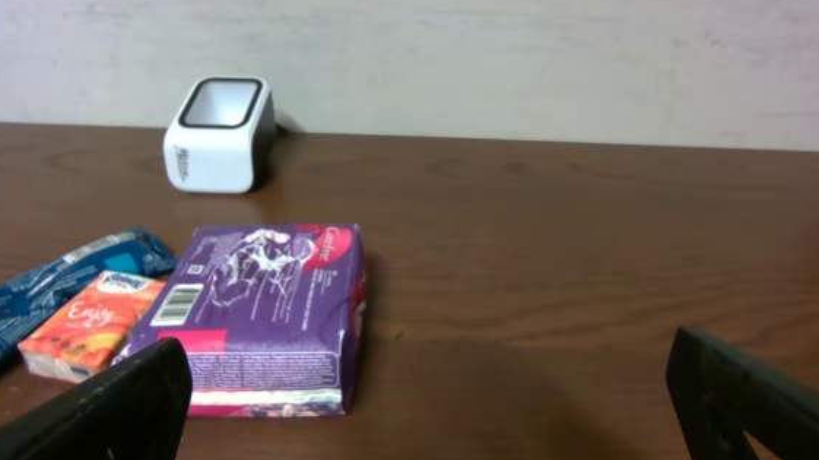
Operator: how far forward along the approach axis is the orange packet at pixel <69, 349> relative to the finger tips
In centimeters, please.
Robot: 13.7 cm
Operator: In 3D, how far are the fingertips from the blue packet at pixel <2, 316> (centimeters)?
Robot: 33.1 cm
Operator: Measure the sideways offset of the orange packet at pixel <69, 349> from the jaws. In centimeters, please.
Robot: left by 20.3 cm
